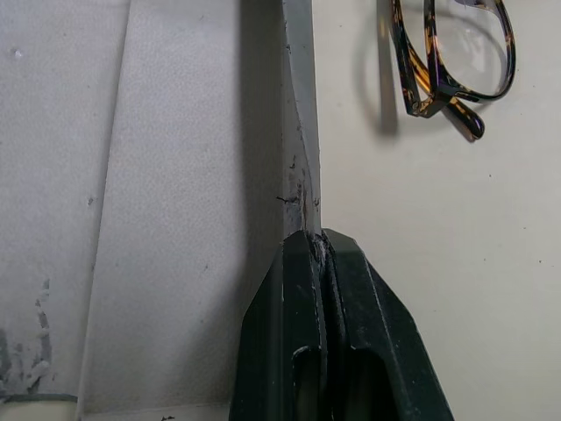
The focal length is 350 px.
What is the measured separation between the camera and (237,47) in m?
0.120

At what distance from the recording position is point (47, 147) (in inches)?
4.21

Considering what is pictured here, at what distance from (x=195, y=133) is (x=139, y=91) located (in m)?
0.025

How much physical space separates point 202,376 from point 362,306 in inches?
1.91

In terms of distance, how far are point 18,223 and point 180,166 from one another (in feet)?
0.158

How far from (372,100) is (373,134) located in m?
0.013

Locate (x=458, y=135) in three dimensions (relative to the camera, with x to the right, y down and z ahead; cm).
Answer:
(6.1, -2.7, 11.7)

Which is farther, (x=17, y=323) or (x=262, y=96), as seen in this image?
(x=262, y=96)

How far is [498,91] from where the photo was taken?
12.1 cm

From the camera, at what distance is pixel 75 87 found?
4.56 inches

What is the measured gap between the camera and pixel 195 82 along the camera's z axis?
116 millimetres

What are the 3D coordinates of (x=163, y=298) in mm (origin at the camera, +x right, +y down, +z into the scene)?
(-32, 23, 92)

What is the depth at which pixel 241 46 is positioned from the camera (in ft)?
0.393

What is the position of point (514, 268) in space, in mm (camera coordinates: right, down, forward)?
(72, 17, 104)

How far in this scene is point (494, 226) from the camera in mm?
108

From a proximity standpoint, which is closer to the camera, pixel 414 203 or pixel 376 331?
pixel 376 331

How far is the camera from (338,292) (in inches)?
2.66

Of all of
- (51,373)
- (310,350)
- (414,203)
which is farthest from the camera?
(414,203)

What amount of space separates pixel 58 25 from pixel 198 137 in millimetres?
73

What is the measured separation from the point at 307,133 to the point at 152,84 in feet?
0.181

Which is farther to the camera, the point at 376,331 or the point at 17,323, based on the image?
the point at 17,323

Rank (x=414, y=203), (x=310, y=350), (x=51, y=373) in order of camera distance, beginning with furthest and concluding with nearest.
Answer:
1. (x=414, y=203)
2. (x=51, y=373)
3. (x=310, y=350)

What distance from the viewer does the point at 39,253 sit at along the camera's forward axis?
3.70 inches
